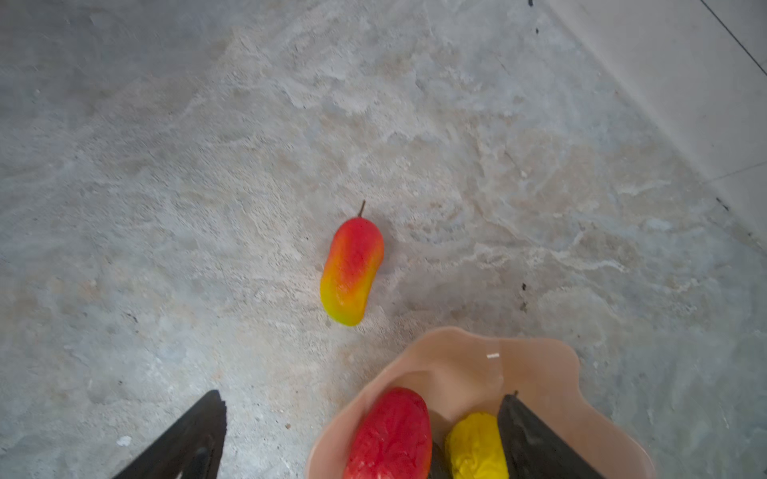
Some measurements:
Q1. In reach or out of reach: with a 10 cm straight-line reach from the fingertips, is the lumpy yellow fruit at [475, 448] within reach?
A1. No.

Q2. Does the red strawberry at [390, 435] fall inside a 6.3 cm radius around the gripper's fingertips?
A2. No.

